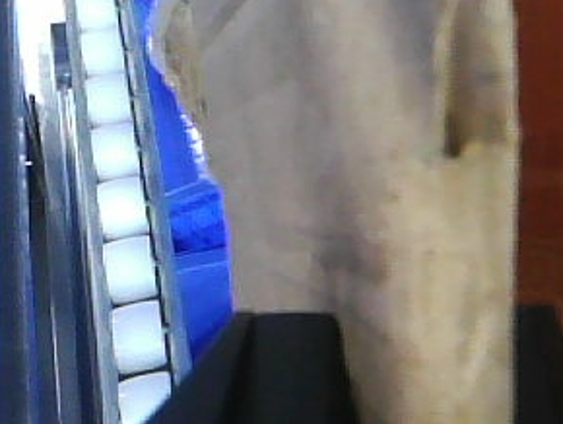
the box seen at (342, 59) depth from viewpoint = 104 mm
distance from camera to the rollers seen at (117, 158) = 516 mm
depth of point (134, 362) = 453 mm
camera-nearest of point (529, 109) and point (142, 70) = point (529, 109)
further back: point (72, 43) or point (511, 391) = point (72, 43)
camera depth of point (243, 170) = 170 mm
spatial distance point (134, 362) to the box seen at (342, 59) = 366 mm
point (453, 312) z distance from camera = 85 mm
